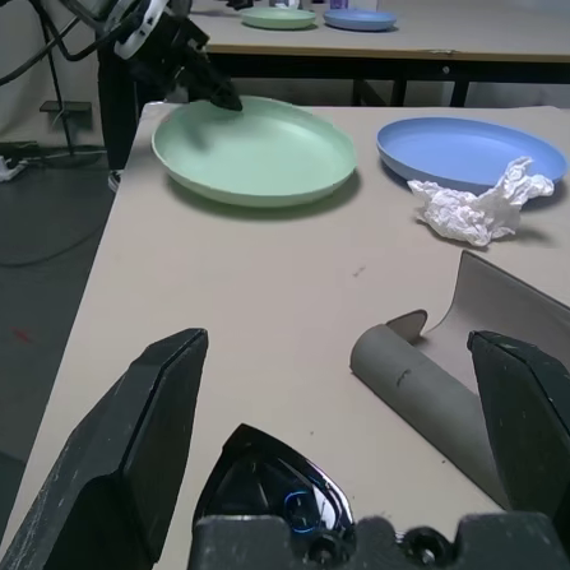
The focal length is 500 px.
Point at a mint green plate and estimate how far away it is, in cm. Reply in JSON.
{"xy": [270, 153], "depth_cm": 52.4}
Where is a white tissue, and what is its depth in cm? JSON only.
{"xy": [460, 216], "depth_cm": 38.9}
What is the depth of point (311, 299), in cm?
32.4
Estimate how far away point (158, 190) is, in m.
0.435
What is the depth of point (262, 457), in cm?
20.4
